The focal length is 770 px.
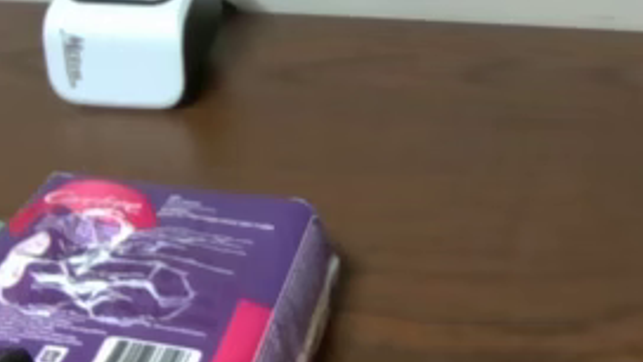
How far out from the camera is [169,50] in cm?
46.4

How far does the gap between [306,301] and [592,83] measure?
0.290 m

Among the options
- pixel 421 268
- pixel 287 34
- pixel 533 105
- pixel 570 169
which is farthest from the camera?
pixel 287 34

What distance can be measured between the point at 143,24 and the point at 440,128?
0.186 metres

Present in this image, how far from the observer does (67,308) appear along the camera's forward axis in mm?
267

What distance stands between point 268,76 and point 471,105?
0.459ft

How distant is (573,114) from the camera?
1.505 feet

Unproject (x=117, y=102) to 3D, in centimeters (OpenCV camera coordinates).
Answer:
(-12.4, -4.9, 49.2)

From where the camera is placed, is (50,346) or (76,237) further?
(76,237)

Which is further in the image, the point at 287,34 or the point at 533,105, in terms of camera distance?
the point at 287,34

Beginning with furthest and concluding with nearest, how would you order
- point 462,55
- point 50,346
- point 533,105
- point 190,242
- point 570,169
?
1. point 462,55
2. point 533,105
3. point 570,169
4. point 190,242
5. point 50,346

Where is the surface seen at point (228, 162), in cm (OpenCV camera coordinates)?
(-5.1, -1.1, 44.3)

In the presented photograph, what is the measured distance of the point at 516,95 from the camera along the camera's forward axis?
0.482 meters

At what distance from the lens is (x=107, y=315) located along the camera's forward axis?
0.263 m

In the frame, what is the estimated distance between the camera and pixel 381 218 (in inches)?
15.43

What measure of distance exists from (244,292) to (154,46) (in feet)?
0.771

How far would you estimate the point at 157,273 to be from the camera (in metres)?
0.280

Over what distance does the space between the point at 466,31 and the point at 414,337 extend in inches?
12.18

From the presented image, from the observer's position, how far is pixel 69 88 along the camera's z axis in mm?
491

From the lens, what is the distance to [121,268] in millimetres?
281

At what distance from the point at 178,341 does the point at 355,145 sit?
21.6 cm

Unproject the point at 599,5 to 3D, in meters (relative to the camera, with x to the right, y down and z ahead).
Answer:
(0.208, -0.130, 0.546)
